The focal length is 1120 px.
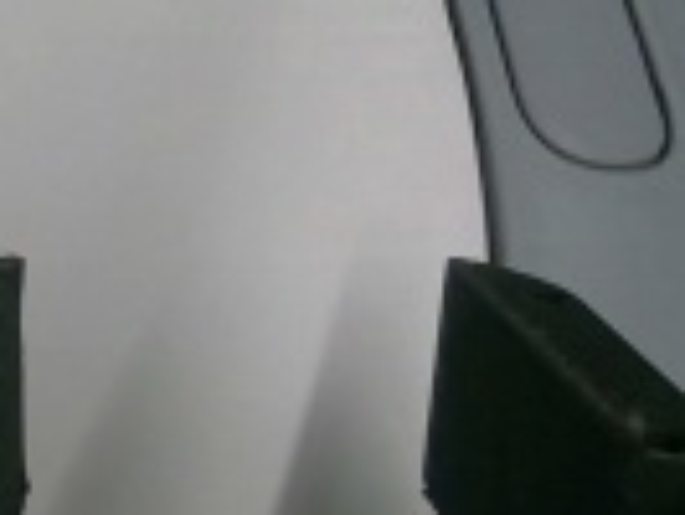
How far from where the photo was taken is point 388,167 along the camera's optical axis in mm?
143

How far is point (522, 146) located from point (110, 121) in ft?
0.170

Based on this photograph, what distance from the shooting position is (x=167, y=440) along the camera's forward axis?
12.3 centimetres

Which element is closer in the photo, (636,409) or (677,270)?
(636,409)

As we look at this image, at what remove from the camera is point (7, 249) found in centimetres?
12.9

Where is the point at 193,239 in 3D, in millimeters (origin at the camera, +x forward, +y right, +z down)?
(134, -18, -2)

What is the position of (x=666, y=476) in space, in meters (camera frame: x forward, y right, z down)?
(0.073, 0.019, 0.014)

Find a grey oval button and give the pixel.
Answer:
(574, 43)

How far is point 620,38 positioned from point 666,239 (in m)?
0.031

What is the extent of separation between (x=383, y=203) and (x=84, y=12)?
48 millimetres

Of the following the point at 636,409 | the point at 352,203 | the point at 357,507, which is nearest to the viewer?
the point at 636,409

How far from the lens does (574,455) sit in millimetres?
80

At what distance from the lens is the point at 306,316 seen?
132 millimetres

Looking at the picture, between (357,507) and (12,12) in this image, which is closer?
(357,507)

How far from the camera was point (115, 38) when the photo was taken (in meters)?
0.146

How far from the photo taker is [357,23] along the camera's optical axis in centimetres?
15.3

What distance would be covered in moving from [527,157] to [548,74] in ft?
0.045

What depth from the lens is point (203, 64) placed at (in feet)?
0.480
